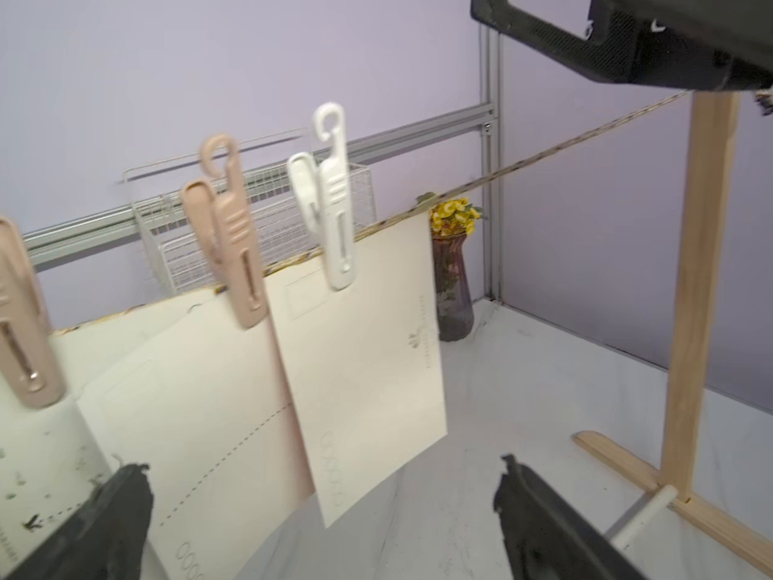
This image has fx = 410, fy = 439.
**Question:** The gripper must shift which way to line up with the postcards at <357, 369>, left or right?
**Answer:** Right

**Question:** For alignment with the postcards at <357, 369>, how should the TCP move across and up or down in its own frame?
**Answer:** 1.4 centimetres right; 5.6 centimetres down

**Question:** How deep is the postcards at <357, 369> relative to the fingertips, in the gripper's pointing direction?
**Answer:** 10.0 centimetres

